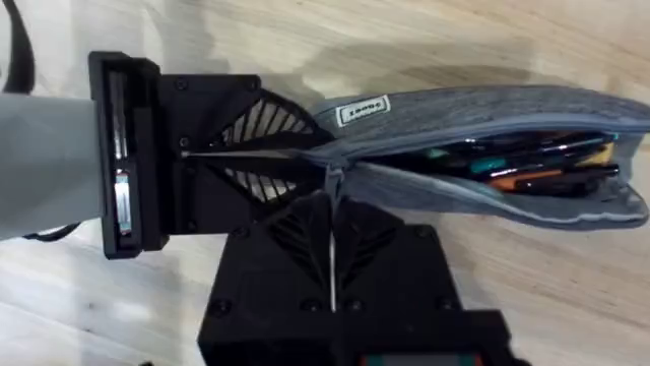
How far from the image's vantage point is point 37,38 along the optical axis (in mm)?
307

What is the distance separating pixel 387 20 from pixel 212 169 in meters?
0.177

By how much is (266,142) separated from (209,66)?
0.127m

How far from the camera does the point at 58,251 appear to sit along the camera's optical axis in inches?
13.62

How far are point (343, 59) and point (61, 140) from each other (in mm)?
198

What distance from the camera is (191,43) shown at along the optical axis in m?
0.298

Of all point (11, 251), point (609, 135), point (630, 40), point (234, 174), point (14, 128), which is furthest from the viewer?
point (11, 251)

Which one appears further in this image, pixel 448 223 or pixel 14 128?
pixel 448 223

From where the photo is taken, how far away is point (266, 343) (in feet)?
0.342

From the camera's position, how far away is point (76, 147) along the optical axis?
16.2 centimetres

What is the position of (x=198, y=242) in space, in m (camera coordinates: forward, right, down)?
(0.333, -0.117, 0.058)

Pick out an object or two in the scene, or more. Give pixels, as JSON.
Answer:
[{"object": "bag", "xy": [477, 142]}]

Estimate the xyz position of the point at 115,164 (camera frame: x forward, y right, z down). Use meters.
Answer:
(0.173, -0.100, -0.006)

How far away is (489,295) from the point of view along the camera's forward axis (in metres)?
0.320

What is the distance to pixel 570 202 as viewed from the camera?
9.65 inches

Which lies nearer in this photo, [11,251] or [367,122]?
[367,122]

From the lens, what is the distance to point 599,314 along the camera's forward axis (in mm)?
315

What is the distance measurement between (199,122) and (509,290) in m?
0.283
